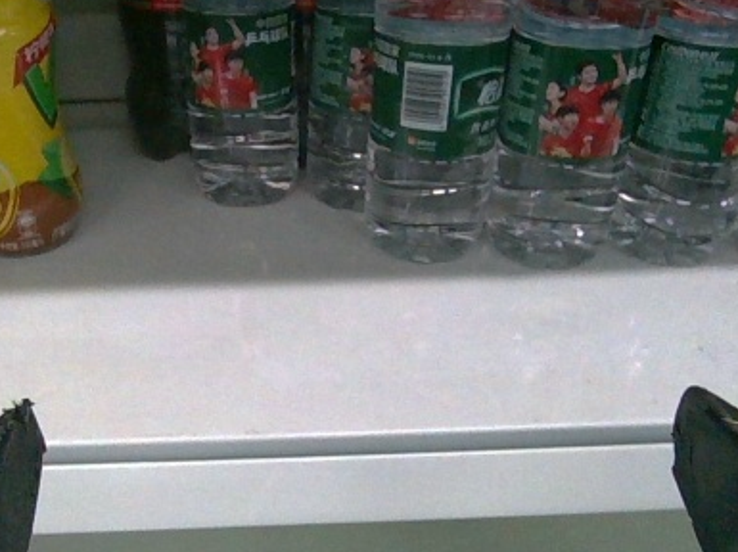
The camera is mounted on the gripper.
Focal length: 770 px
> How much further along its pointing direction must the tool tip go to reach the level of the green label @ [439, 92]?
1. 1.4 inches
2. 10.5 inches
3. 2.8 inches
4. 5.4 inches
2
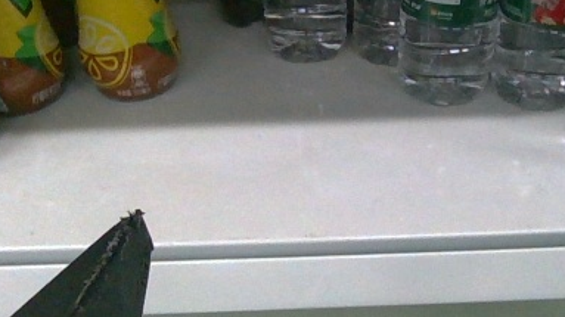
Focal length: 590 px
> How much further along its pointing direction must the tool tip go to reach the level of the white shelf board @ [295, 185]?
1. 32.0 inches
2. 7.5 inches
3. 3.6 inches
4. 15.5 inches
2
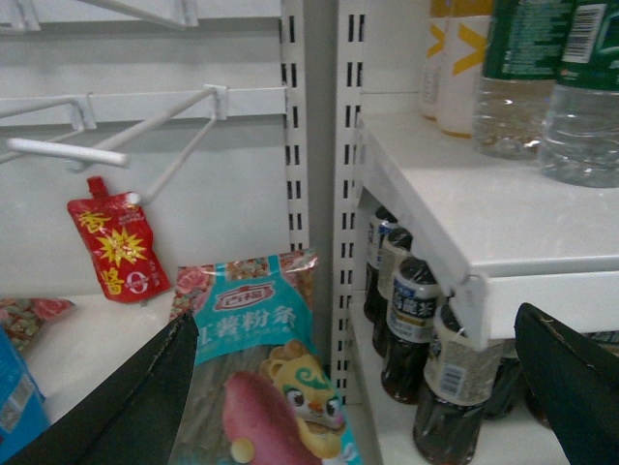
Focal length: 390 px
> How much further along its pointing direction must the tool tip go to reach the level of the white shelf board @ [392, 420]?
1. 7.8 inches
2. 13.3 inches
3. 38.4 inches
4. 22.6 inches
1
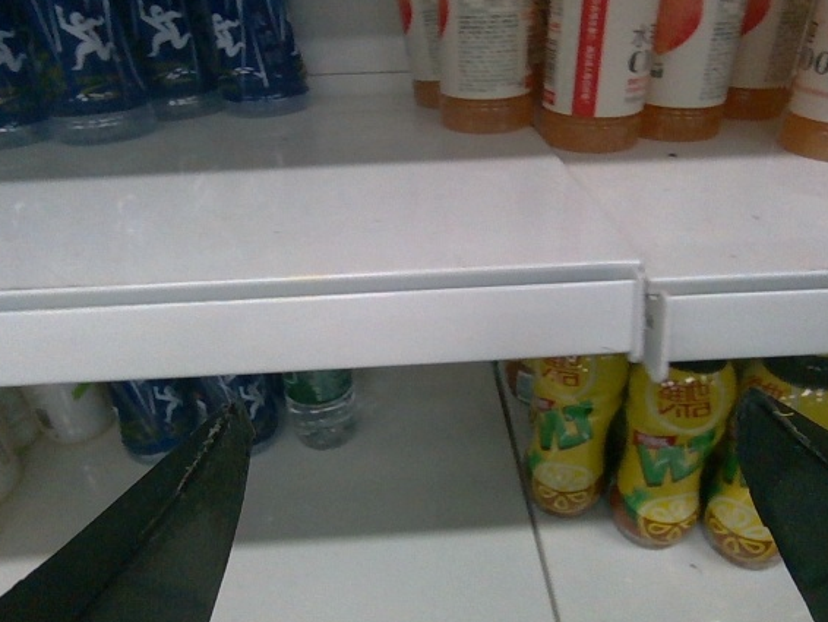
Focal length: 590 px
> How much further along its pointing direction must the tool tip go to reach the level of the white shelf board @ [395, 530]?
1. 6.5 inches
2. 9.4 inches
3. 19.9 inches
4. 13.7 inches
2
